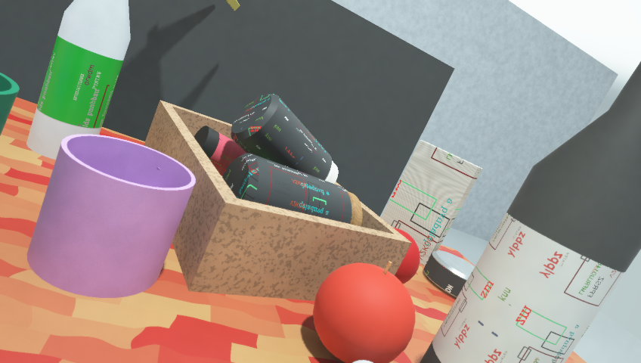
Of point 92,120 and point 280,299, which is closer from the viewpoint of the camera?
point 280,299

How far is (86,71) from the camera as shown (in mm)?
393

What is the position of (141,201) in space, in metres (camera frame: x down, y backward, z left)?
(0.012, -0.244, 0.107)

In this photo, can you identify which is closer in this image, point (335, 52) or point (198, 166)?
point (198, 166)

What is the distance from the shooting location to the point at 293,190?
0.366 metres

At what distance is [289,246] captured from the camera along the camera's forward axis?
33.1cm

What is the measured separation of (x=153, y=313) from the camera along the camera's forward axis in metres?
0.264

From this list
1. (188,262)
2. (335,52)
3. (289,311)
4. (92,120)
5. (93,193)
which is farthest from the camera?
(335,52)

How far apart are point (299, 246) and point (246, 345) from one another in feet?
0.296

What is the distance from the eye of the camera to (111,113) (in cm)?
87.0

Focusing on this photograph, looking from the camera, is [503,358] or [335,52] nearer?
[503,358]

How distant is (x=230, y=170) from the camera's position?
0.378 meters

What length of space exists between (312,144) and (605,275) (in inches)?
11.98

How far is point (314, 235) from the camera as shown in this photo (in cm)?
33.8

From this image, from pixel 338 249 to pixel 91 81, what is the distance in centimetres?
28.9

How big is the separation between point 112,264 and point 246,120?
0.756ft

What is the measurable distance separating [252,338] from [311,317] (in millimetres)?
70

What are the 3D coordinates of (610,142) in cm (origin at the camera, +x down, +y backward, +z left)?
(-2.3, -24.1, -17.1)

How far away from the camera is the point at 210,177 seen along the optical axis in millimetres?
324

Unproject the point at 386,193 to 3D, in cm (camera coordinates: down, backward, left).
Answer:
(3.4, -110.6, -17.9)

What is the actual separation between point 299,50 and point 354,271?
0.729 metres

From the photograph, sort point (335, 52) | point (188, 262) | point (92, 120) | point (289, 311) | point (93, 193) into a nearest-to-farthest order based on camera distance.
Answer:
point (93, 193), point (188, 262), point (289, 311), point (92, 120), point (335, 52)

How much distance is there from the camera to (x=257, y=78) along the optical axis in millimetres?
922
